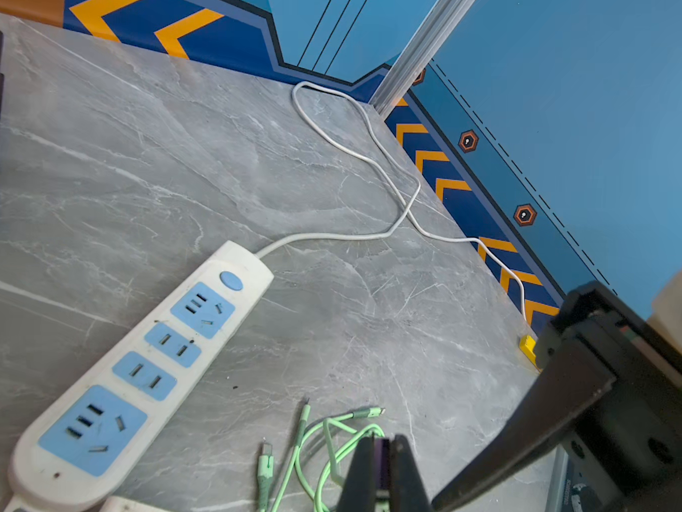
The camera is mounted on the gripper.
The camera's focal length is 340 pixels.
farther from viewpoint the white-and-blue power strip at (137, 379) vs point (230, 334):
point (230, 334)
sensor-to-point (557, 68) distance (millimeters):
603
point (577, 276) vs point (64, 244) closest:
point (64, 244)
